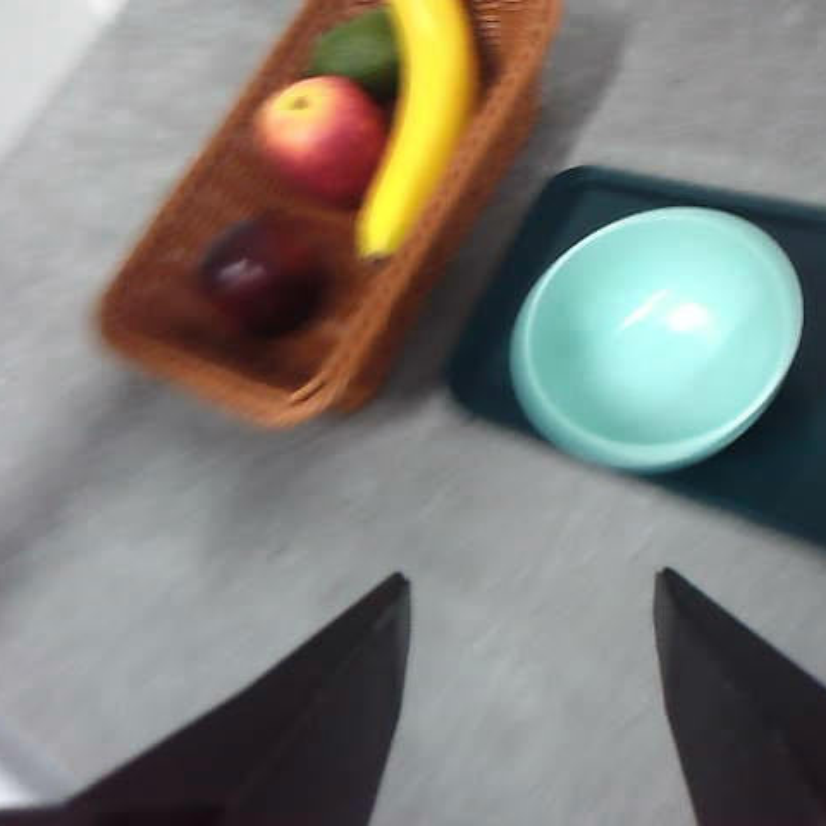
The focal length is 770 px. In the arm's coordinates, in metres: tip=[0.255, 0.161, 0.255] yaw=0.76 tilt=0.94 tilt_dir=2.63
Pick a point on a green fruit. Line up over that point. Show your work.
Green fruit: at (360, 50)
Where the gripper would land: (742, 749)
Error right in the picture ≈ -0.168 m
Error up in the picture ≈ 0.390 m
Picture right, in the arm's axes = (cos(yaw), sin(yaw)) = (cos(0.76), sin(0.76)) = (0.725, 0.689)
Picture up, in the arm's axes = (-sin(yaw), cos(yaw)) = (-0.689, 0.725)
Move = error right × picture right + error up × picture up = -0.168 × (0.725, 0.689) + 0.390 × (-0.689, 0.725) = (-0.391, 0.167) m
Target = tip + move = (0.255, 0.161) + (-0.391, 0.167) = (-0.136, 0.328) m
Distance to move = √((-0.391)² + 0.167²) = 0.425 m
Lined up to begin with (within 0.02 m)? 0.425 ≥ 0.02, so no
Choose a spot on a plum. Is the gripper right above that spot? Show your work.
Plum: at (258, 271)
Where the gripper would land: (742, 749)
Error right in the picture ≈ -0.220 m
Error up in the picture ≈ 0.243 m
Picture right, in the arm's axes = (cos(yaw), sin(yaw)) = (cos(0.76), sin(0.76)) = (0.725, 0.689)
Picture up, in the arm's axes = (-sin(yaw), cos(yaw)) = (-0.689, 0.725)
Move = error right × picture right + error up × picture up = -0.220 × (0.725, 0.689) + 0.243 × (-0.689, 0.725) = (-0.327, 0.025) m
Target = tip + move = (0.255, 0.161) + (-0.327, 0.025) = (-0.072, 0.186) m
Distance to move = √((-0.327)² + 0.025²) = 0.328 m
Lined up (within 0.02 m)? 0.328 ≥ 0.02, so no
